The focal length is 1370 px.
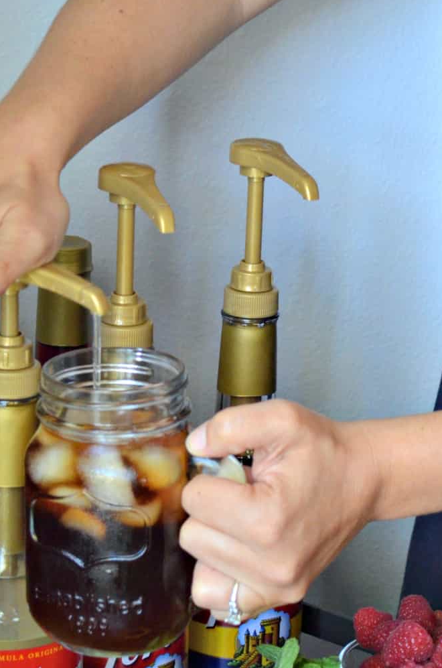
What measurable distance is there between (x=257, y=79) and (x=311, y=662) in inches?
21.2

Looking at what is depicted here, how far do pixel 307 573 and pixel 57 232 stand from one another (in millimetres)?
236

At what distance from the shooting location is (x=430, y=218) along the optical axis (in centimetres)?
130

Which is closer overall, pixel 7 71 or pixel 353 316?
pixel 7 71

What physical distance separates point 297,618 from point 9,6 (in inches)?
19.2

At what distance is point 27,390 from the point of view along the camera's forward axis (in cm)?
75

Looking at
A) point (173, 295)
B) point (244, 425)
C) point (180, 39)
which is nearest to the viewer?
point (244, 425)

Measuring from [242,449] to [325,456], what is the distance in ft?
0.17

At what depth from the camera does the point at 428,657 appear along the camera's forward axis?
88cm

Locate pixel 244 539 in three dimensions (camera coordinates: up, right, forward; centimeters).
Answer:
(-11, 1, 72)

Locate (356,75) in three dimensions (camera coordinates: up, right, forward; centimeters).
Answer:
(24, 12, 124)

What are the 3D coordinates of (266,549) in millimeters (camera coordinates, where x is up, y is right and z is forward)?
(-114, 24, 726)

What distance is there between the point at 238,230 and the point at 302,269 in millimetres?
93

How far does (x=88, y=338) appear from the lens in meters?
0.95

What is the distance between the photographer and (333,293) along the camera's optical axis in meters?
1.29

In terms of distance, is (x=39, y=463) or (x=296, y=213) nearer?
(x=39, y=463)

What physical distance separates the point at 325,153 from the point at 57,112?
465mm

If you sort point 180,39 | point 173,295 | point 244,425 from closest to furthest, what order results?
point 244,425, point 180,39, point 173,295

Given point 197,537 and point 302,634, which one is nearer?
point 197,537

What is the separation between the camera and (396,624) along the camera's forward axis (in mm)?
898

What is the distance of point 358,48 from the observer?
123cm

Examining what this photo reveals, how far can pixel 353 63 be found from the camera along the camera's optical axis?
4.04ft

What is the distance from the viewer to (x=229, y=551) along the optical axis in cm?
72
